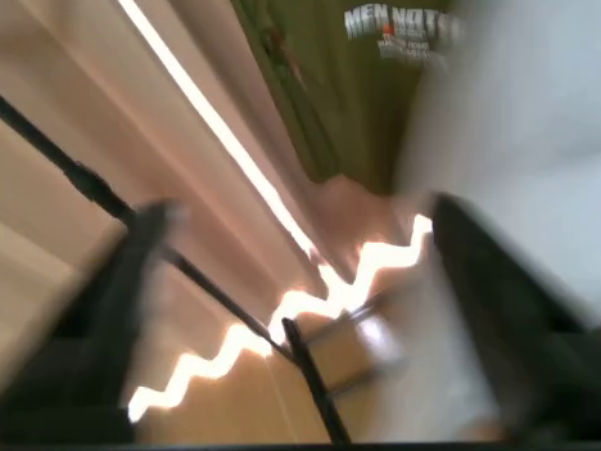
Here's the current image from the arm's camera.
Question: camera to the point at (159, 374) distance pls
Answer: The point at (159, 374) sits about 126 cm away.

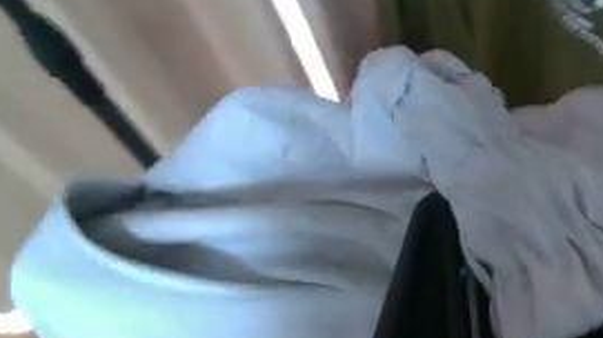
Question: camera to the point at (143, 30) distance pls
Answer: The point at (143, 30) sits about 92 cm away.

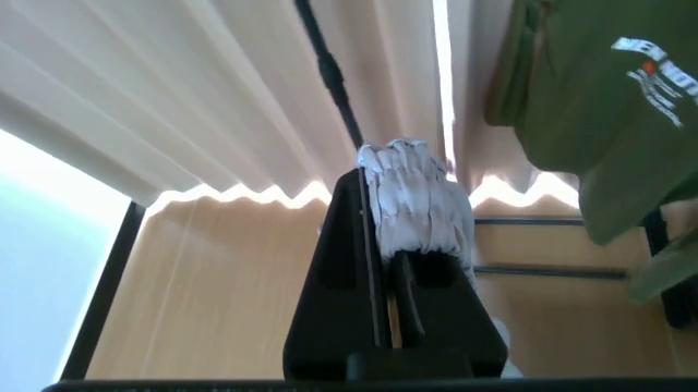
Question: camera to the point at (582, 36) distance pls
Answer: The point at (582, 36) sits about 49 cm away.

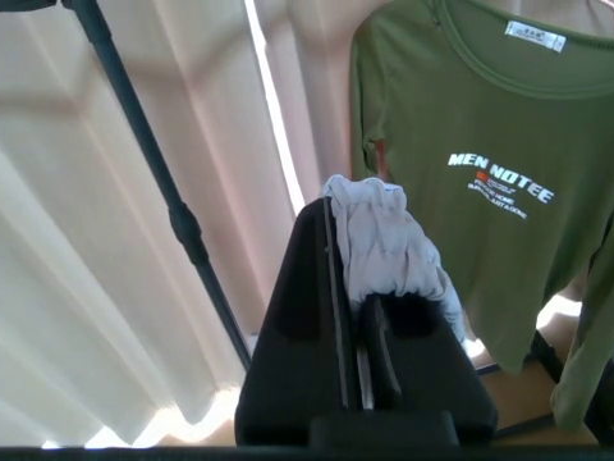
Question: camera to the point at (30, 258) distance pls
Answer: The point at (30, 258) sits about 78 cm away.

